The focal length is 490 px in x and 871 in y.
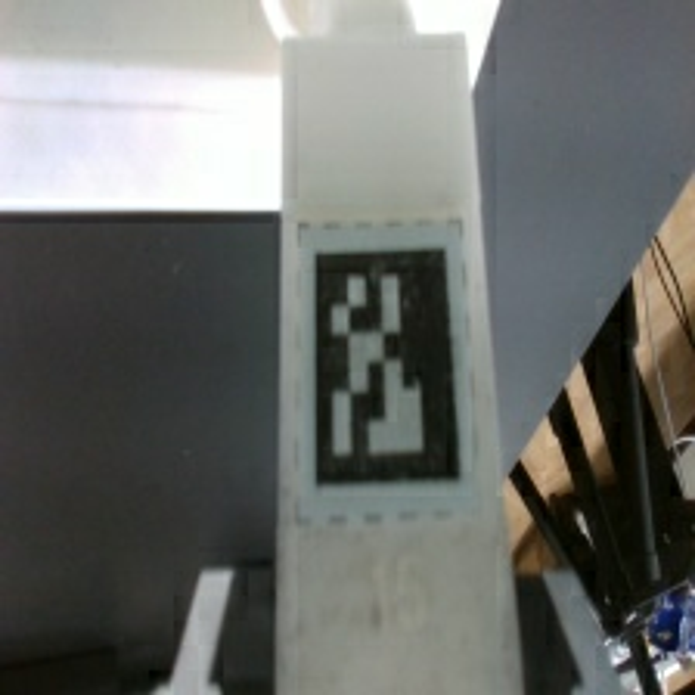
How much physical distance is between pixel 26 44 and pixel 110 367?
4.17 inches

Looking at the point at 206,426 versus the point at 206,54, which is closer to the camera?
the point at 206,54

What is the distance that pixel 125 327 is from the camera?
206 millimetres

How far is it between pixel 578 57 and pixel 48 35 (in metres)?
0.176

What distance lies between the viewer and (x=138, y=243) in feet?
0.607

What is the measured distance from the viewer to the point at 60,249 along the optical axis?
0.178 meters

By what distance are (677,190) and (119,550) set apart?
1.092 feet

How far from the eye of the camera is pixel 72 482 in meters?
0.254

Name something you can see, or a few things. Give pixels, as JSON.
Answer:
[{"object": "held leg", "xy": [380, 342]}]

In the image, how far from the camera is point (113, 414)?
0.234 metres

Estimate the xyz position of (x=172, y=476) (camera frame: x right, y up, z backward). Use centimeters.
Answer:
(-10.1, -4.2, -27.4)

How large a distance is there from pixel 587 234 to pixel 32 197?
9.21 inches

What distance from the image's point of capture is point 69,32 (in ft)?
0.427

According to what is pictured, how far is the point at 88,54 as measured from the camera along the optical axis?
0.130m

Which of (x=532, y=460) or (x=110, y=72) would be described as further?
(x=532, y=460)

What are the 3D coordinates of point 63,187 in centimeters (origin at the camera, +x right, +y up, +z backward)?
(-7.7, 2.3, -13.2)

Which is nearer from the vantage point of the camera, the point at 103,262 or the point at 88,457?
the point at 103,262

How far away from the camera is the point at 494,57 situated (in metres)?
0.178
